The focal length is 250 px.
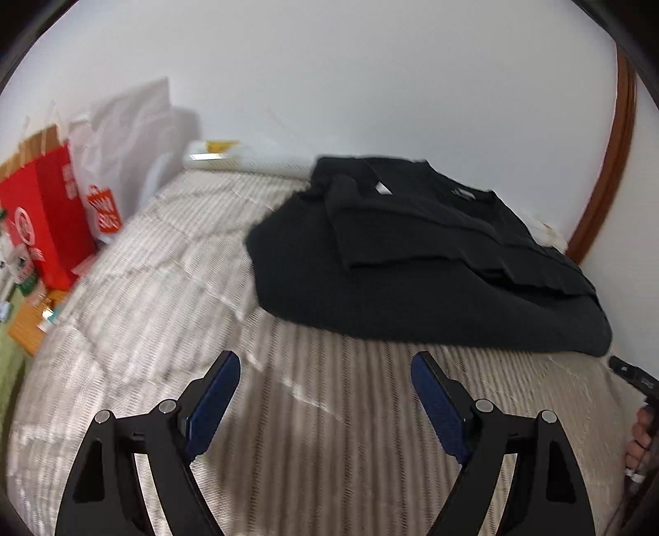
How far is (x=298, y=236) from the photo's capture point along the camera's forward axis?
18.0 cm

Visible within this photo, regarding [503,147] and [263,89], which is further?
[503,147]

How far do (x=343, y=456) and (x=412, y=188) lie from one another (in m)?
0.342

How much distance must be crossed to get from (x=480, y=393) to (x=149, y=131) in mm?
501

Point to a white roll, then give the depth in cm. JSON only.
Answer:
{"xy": [231, 159], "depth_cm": 31.4}

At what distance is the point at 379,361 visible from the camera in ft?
0.497

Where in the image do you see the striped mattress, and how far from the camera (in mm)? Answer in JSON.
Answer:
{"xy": [173, 289], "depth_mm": 162}

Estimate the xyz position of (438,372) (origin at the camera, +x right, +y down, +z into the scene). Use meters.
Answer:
(0.045, 0.036, 0.091)

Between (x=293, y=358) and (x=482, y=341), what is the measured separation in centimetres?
14.5

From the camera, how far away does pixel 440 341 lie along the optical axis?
0.166 m

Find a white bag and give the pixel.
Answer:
[123,140]

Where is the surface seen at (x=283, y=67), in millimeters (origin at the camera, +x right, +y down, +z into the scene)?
(-69, -341, 287)

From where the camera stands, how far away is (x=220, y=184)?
298 millimetres

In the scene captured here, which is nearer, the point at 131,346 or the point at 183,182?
the point at 131,346

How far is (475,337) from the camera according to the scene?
169 millimetres

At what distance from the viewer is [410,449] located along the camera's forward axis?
0.109 meters

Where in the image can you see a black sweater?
(412, 264)

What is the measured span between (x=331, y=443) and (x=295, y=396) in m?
0.032

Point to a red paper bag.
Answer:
[45,215]

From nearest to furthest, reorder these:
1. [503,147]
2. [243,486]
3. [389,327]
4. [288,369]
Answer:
[243,486]
[288,369]
[389,327]
[503,147]

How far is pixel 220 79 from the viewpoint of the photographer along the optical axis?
0.288m

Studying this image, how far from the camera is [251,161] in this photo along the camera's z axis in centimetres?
32.0
